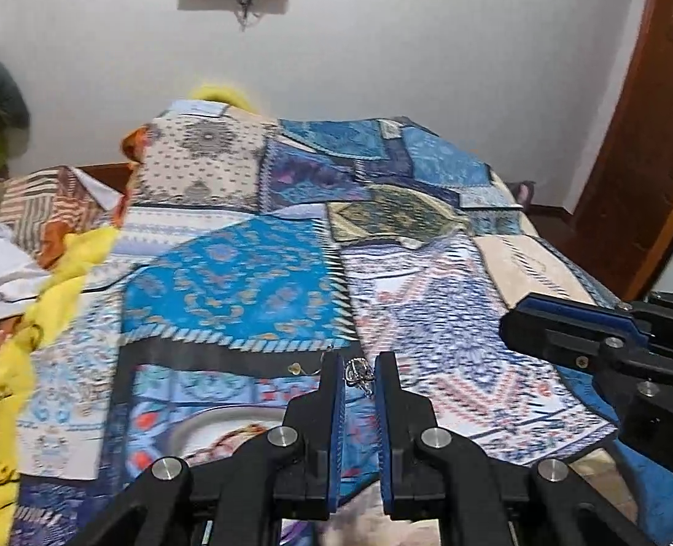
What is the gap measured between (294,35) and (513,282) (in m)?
1.30

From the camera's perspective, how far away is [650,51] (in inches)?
49.20

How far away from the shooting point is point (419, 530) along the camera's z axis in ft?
0.55

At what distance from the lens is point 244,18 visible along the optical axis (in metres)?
1.16

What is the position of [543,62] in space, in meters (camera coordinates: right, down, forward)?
(1.026, -1.068, 1.472)

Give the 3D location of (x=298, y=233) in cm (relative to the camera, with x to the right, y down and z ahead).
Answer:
(-5.2, -5.3, 50.3)

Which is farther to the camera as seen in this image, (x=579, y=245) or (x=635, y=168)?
(x=579, y=245)

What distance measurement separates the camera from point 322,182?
73.9 centimetres

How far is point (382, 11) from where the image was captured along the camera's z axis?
1.24 metres

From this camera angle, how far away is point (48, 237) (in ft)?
2.29

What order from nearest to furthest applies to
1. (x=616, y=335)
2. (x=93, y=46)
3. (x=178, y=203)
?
(x=616, y=335) < (x=178, y=203) < (x=93, y=46)

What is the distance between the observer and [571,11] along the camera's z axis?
128.8 centimetres

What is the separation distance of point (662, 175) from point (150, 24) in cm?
241.2

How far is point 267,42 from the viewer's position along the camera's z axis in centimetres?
124.0

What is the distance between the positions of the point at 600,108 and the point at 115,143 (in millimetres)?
2578

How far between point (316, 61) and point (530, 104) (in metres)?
1.12

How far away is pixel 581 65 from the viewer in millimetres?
1499

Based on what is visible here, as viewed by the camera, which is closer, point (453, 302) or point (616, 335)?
point (616, 335)

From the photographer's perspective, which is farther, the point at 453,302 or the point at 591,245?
the point at 591,245

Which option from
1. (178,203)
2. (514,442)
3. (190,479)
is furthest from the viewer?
(178,203)

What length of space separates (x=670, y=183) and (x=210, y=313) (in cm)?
205.4

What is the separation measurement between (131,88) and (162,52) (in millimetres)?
188

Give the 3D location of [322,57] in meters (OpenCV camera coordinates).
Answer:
(-0.067, -0.853, 1.328)
